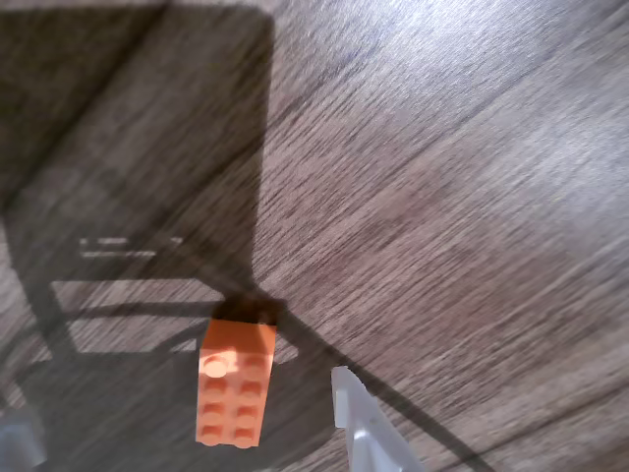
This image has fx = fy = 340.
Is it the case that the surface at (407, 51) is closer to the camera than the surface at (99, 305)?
yep

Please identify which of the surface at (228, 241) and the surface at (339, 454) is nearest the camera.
the surface at (228, 241)

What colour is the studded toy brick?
Orange

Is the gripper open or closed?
Open

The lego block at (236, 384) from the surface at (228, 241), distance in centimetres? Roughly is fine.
about 4 cm

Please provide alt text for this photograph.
A toy building brick rests on a wood-grain surface, partly in shadow, with the tips of a gripper visible at the lower edge.

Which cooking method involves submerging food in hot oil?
Deep-frying

